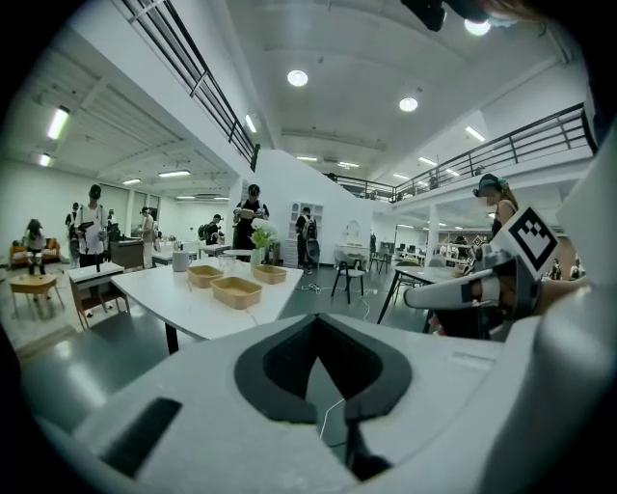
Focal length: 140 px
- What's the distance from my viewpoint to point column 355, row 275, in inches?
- The depth is 83.5 in.
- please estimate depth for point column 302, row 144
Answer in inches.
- 190.0 in.
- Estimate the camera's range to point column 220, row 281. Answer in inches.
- Roughly 18.2 in from the viewpoint.
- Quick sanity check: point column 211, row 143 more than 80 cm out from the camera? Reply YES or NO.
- YES
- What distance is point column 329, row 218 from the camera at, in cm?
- It's roughly 439.4 cm from the lens.
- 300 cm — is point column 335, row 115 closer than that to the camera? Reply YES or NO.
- NO
